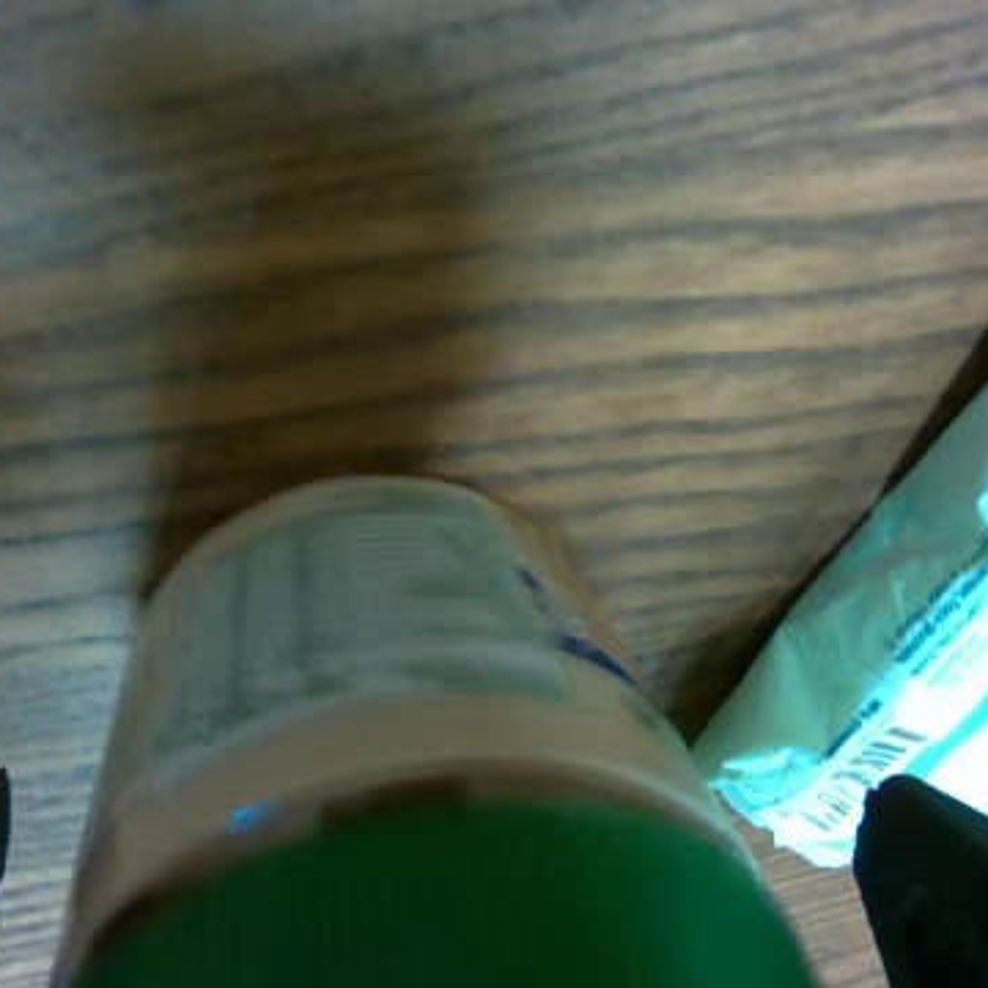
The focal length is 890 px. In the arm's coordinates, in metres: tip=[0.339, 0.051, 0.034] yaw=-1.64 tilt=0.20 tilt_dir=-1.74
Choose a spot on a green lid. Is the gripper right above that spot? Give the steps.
Green lid: pixel (421, 920)
Spot straight below the gripper: (385, 615)
Offset right in the picture ~ -0.007 m (as if seen from straight overhead; perspective puts the point's pixel right of the landing spot)
Offset up in the picture ~ 0.022 m (as if seen from straight overhead; perspective puts the point's pixel below the landing spot)
Picture right, in the arm's axes = (cos(yaw), sin(yaw)) = (cos(-1.64), sin(-1.64)) = (-0.069, -0.998)
Picture up, in the arm's axes = (-sin(yaw), cos(yaw)) = (0.998, -0.069)
Move = offset right * picture right + offset up * picture up = -0.007 * (-0.069, -0.998) + 0.022 * (0.998, -0.069) = (0.022, 0.005) m
Goal = tip + move = (0.339, 0.051) + (0.022, 0.005) = (0.361, 0.056) m
Distance to move = sqrt(0.022**2 + 0.005**2) = 0.023 m
Lined up (within 0.02 m)? 0.023 >= 0.02, so no
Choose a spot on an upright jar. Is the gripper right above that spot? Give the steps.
Upright jar: pixel (363, 684)
Spot straight below the gripper: (385, 615)
Offset right in the picture ~ -0.008 m
Offset up in the picture ~ 0.023 m (as if seen from straight overhead; perspective puts the point's pixel below the landing spot)
Picture right, in the arm's axes = (cos(yaw), sin(yaw)) = (cos(-1.64), sin(-1.64)) = (-0.069, -0.998)
Picture up, in the arm's axes = (-sin(yaw), cos(yaw)) = (0.998, -0.069)
Move = offset right * picture right + offset up * picture up = -0.008 * (-0.069, -0.998) + 0.023 * (0.998, -0.069) = (0.024, 0.006) m
Goal = tip + move = (0.339, 0.051) + (0.024, 0.006) = (0.363, 0.057) m
Distance to move = sqrt(0.024**2 + 0.006**2) = 0.025 m
Lined up (within 0.02 m)? 0.025 >= 0.02, so no
